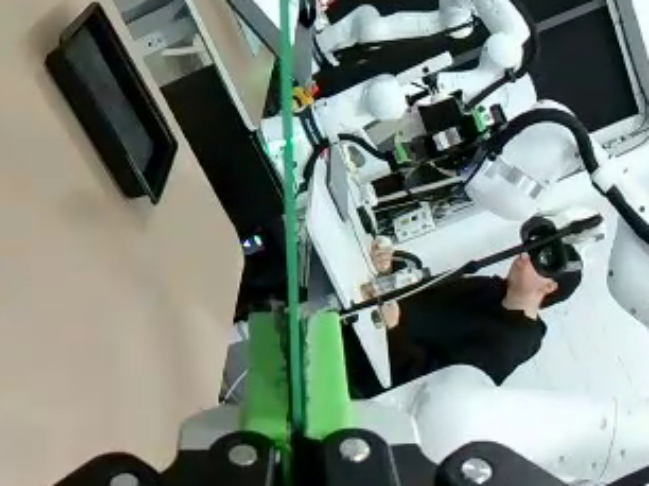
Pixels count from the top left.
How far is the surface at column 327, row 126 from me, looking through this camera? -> Approx. 197.0 centimeters.
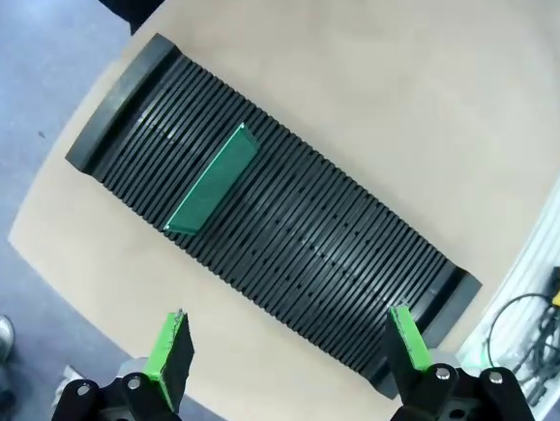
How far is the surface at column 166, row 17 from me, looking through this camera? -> Approx. 39.2 centimeters.
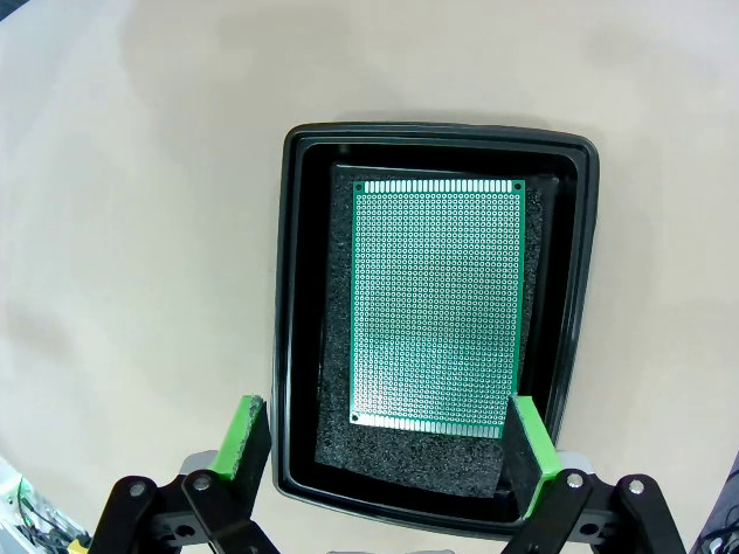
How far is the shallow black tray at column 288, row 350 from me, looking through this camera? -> Approx. 19.7 centimeters.
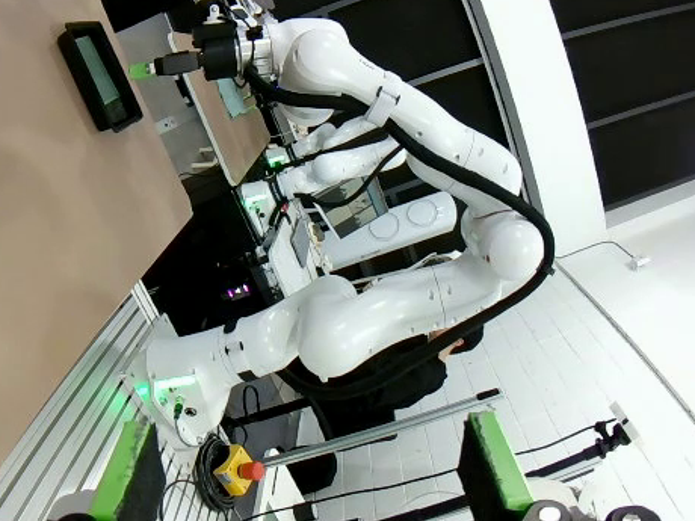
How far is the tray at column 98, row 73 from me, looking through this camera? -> Approx. 77.9 centimeters.
